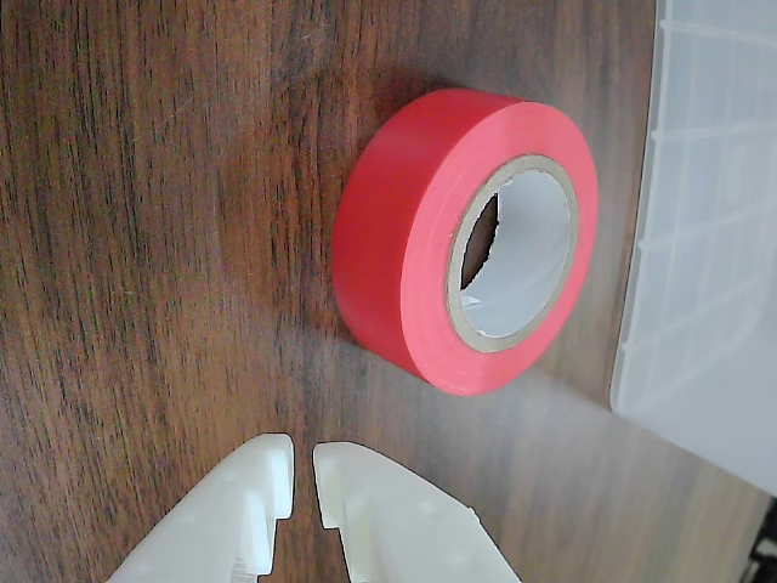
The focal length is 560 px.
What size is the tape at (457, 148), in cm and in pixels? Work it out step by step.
Actual size ≈ 6.5 cm
Edges: (428, 380), (498, 96)
Size in the image = √((498 − 428)² + (380 − 96)²) = 292 px
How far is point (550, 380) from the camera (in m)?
0.202
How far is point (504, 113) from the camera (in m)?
0.108
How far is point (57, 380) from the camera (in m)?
0.092
